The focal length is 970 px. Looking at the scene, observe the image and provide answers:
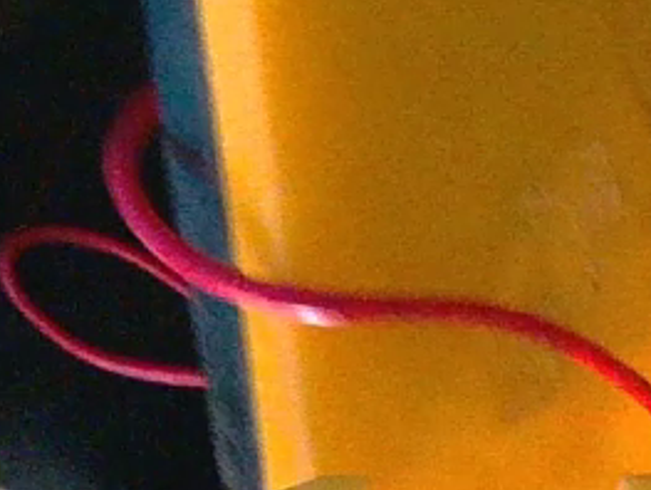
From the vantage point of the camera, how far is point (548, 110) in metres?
0.12

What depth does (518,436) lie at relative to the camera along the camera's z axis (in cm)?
11.8

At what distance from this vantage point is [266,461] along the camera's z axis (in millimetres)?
106

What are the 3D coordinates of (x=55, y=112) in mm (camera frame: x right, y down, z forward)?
(-54, -27, 204)

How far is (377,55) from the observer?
0.10 metres

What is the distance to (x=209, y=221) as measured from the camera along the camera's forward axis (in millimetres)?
105

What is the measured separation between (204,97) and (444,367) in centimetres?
4.0

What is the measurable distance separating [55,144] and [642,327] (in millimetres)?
126

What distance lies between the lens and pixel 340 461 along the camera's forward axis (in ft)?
0.34

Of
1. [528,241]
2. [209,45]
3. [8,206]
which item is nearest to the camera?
[209,45]

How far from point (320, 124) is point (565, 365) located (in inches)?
1.91

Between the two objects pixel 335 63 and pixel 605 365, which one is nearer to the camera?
pixel 335 63

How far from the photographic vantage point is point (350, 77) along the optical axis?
0.10m

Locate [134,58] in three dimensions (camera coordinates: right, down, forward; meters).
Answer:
(-0.040, -0.040, 0.213)

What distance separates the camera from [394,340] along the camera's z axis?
4.16 inches

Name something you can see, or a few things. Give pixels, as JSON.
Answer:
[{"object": "red cable", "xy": [426, 308]}]

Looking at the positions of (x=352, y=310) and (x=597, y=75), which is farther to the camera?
(x=597, y=75)

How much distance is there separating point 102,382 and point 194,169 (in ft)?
0.40
